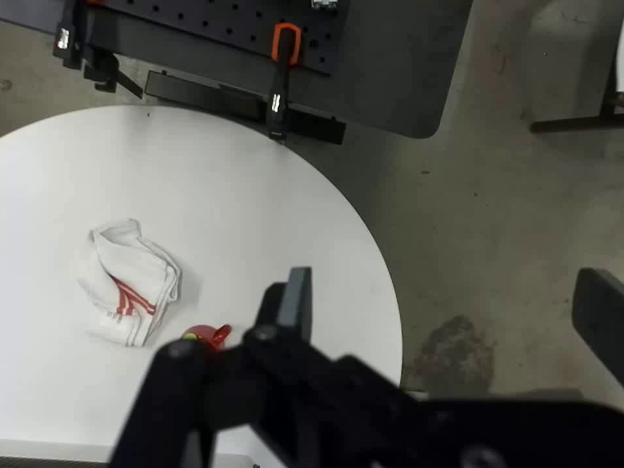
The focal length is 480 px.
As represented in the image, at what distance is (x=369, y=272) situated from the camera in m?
0.632

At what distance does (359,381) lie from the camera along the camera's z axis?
9.4 cm

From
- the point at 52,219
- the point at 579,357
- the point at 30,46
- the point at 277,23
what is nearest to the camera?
the point at 277,23

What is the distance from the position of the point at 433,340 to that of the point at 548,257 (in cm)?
46.0

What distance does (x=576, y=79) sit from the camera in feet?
4.681

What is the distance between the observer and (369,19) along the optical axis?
0.448m

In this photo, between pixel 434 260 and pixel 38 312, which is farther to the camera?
pixel 434 260

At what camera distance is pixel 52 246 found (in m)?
0.602

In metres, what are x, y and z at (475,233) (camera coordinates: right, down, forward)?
(0.514, -0.001, 1.462)

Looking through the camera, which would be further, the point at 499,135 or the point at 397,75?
the point at 499,135

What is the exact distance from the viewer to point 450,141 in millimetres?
1421

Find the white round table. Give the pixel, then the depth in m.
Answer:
[259,214], 0.614 m

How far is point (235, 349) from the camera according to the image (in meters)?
0.122

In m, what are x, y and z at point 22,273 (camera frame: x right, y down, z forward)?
(-0.347, 0.048, 0.604)

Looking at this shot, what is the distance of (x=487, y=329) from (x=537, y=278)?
0.233 m

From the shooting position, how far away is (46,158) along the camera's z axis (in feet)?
1.937

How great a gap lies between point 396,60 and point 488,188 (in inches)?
43.07

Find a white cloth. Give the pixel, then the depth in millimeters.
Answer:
(132, 276), 590 millimeters

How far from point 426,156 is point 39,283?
1.099m
